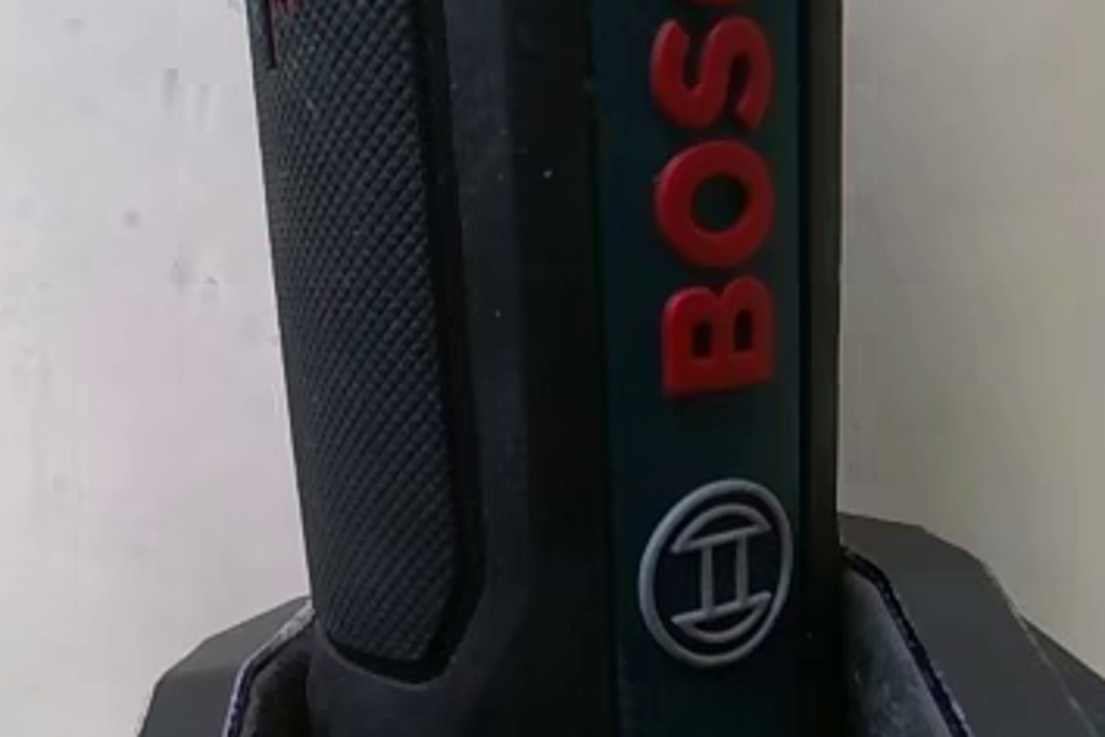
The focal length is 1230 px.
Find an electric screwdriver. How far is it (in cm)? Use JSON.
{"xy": [544, 4], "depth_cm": 6.2}
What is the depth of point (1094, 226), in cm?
9.6
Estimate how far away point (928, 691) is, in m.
0.069
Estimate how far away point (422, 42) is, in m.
0.063
